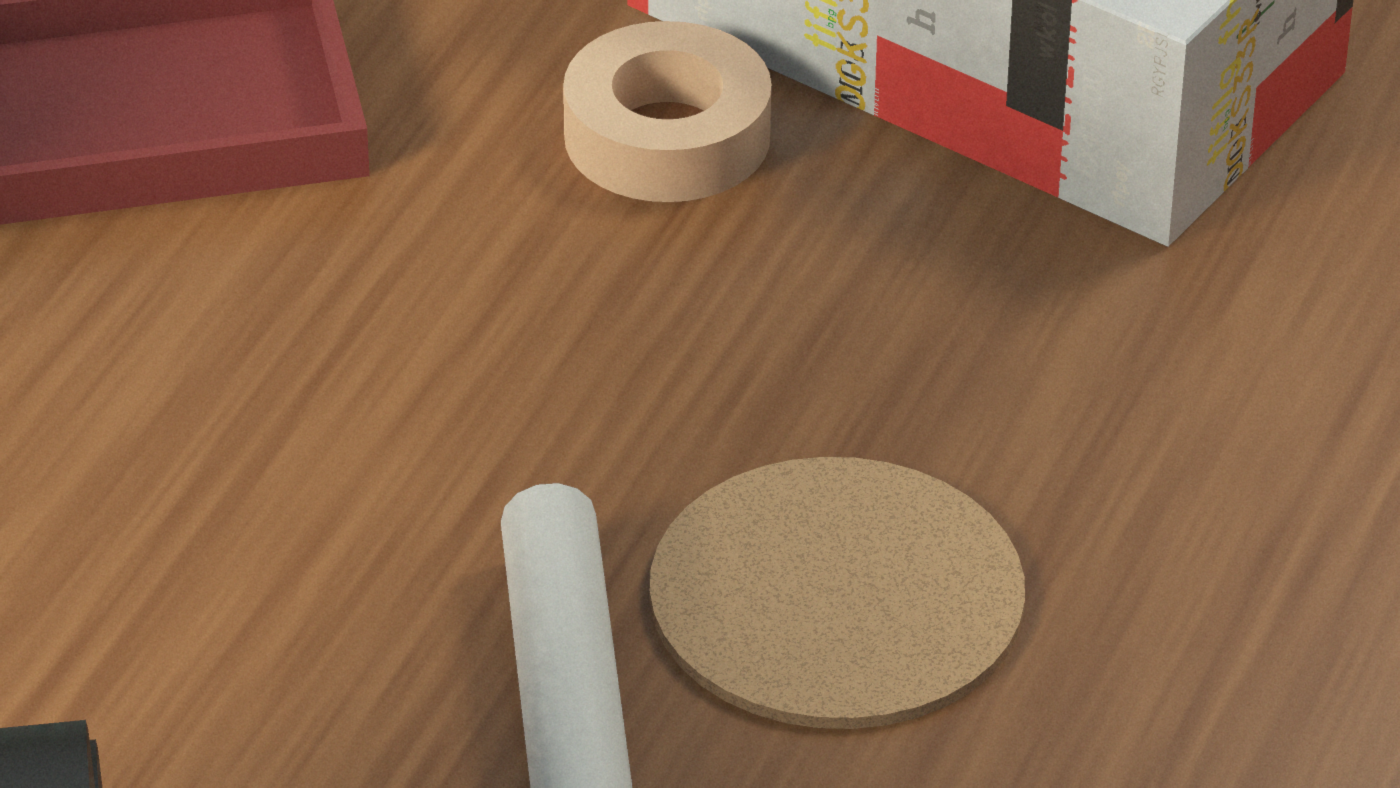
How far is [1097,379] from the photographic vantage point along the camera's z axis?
137.4 cm

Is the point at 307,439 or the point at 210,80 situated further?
the point at 210,80

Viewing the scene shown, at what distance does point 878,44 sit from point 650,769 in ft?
0.89

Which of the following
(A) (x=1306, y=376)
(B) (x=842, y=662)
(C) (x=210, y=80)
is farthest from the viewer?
(C) (x=210, y=80)

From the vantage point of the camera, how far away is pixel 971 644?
1291mm

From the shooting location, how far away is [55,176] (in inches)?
55.63

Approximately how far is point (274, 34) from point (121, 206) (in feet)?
0.28

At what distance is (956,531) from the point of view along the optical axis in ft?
4.34

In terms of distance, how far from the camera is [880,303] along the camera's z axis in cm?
139.7

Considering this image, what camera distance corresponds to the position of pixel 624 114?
1429 millimetres

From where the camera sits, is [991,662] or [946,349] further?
[946,349]

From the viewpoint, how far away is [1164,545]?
1325 mm

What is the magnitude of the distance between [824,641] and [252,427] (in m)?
0.17

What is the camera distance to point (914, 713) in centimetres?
127.5

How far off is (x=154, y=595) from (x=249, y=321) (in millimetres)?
110

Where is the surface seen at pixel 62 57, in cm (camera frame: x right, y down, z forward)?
(-18.7, -9.9, 147.3)

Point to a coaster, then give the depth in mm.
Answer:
(837, 592), 1305 mm

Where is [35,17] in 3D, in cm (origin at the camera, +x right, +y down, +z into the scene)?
(-19.5, -11.1, 147.3)
